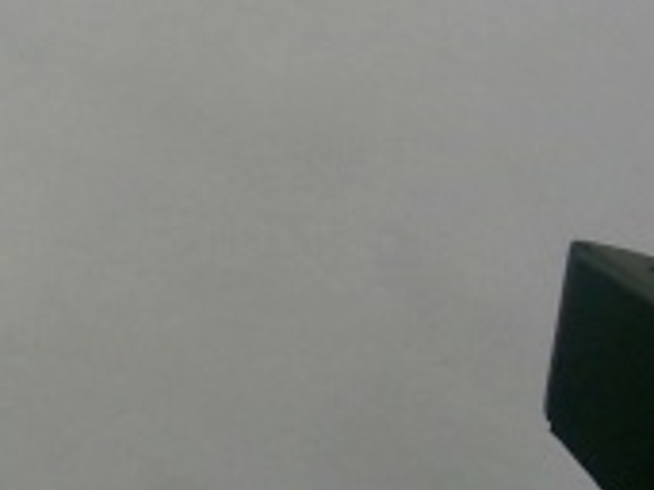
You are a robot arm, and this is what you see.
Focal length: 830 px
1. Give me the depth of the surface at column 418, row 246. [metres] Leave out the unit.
0.20
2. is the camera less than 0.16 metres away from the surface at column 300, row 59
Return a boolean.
False
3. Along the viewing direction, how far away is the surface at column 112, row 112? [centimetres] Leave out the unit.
21
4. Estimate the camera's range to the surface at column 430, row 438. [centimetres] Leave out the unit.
18
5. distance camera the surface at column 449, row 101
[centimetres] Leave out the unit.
23
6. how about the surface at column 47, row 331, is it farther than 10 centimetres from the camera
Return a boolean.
True
